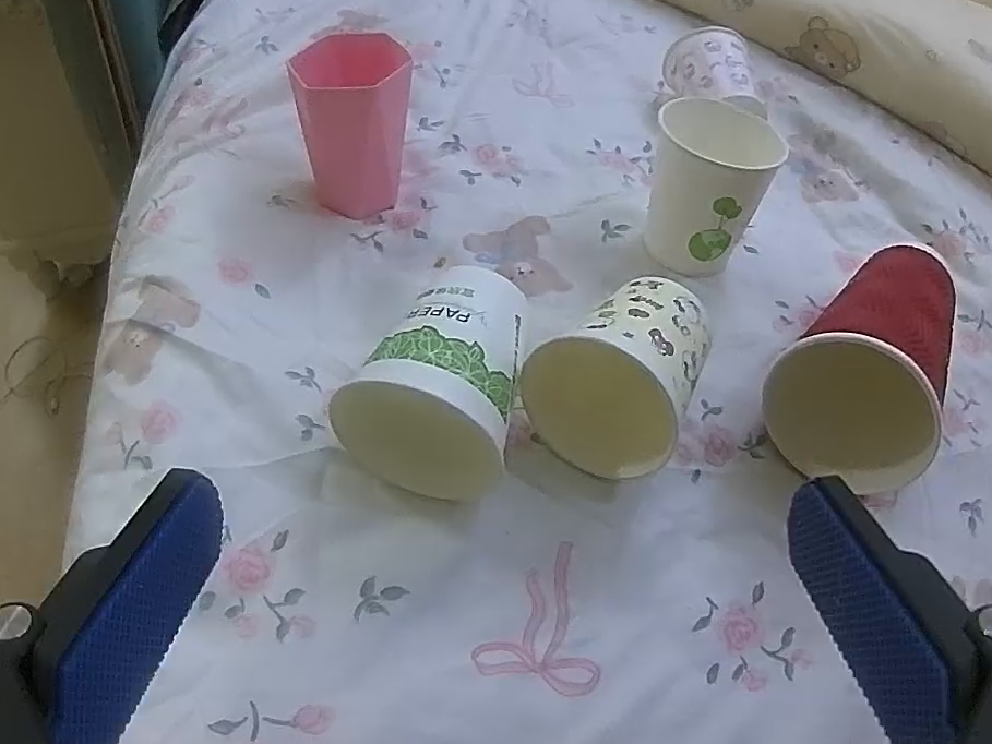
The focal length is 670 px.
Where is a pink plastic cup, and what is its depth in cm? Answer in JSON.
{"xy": [347, 122], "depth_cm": 33.4}
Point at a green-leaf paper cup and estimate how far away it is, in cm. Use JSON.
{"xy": [433, 394], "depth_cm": 23.0}
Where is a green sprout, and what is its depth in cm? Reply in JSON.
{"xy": [710, 246], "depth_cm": 34.7}
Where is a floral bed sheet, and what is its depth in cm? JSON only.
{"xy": [499, 678], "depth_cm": 21.7}
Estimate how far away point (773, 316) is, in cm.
34.7
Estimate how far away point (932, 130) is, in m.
0.451
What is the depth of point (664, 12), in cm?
58.0
